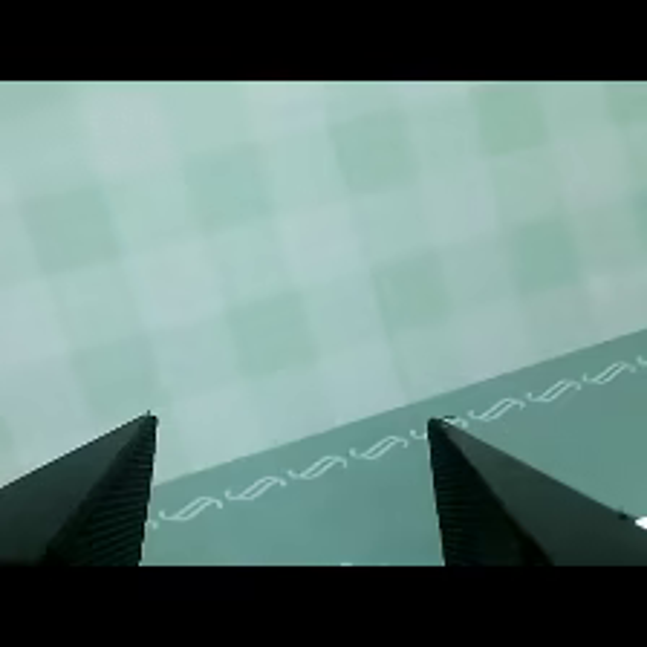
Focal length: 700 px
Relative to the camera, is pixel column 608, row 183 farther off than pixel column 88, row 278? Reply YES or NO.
YES

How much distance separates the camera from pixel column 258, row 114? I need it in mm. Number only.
351

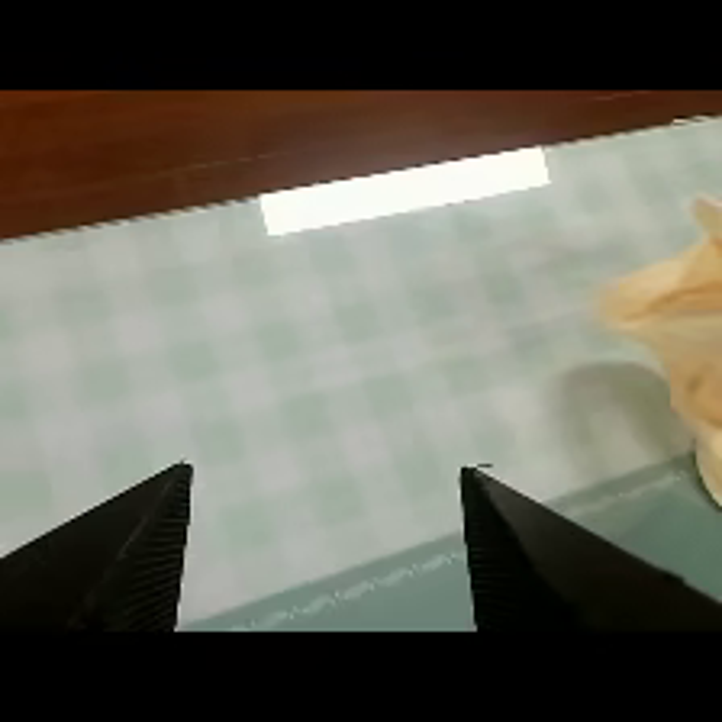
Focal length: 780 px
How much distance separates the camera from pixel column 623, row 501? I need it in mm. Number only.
692

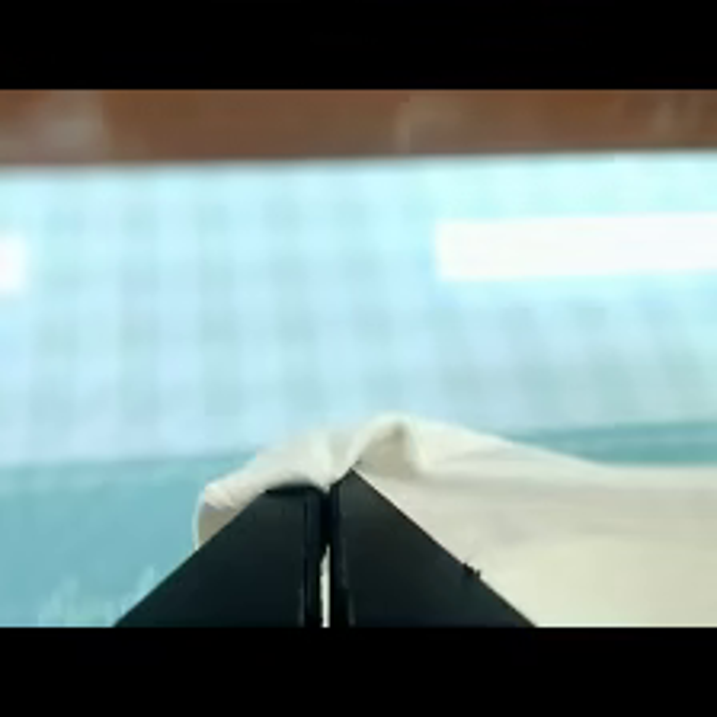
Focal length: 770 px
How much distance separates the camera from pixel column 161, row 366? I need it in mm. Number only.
756

